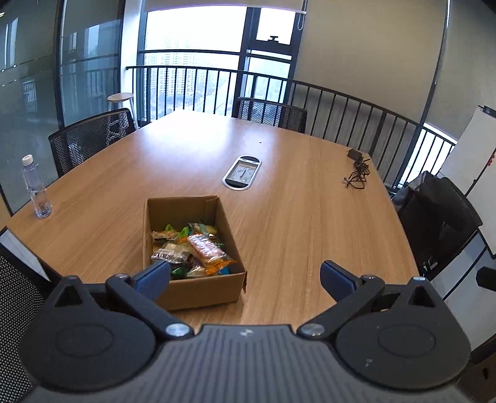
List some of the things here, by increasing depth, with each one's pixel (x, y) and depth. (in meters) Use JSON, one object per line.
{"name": "snack package", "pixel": [198, 270], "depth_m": 0.358}
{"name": "snack package", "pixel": [210, 256], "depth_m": 0.359}
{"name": "snack package", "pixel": [181, 272], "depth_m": 0.387}
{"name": "snack package", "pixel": [173, 252], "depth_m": 0.406}
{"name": "snack package", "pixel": [169, 233], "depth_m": 0.451}
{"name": "snack package", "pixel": [210, 231], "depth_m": 0.467}
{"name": "snack package", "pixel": [184, 233], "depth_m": 0.477}
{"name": "brown cardboard box", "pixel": [178, 212], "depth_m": 0.482}
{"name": "black mesh chair", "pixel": [71, 146], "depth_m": 0.769}
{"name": "black power adapter", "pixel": [357, 179], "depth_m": 0.894}
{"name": "black mesh chair", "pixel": [282, 116], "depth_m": 1.362}
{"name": "white stool", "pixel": [119, 98], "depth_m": 1.878}

